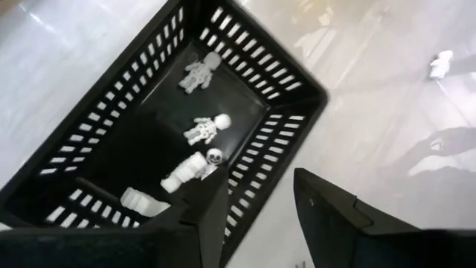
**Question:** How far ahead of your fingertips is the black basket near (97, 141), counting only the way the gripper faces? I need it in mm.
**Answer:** 44 millimetres.

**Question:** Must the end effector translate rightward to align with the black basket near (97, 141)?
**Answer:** No.

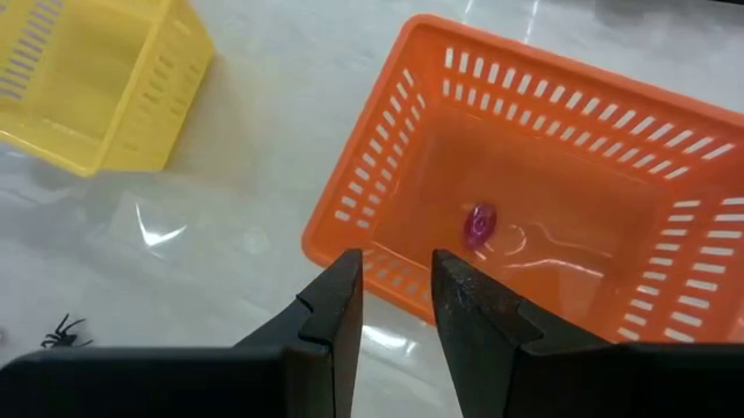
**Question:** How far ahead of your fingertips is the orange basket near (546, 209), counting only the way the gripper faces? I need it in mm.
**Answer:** 83 millimetres.

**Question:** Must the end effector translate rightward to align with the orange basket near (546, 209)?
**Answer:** Yes.

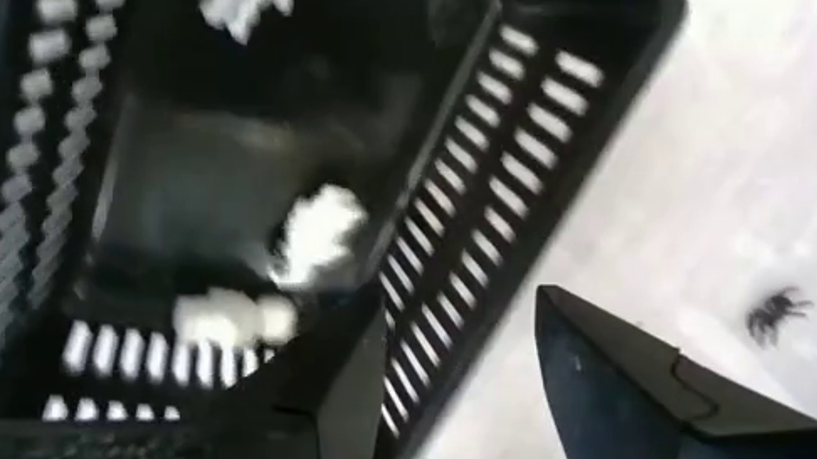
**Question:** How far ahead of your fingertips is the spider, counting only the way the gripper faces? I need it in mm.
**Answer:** 139 millimetres.

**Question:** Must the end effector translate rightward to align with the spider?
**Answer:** Yes.

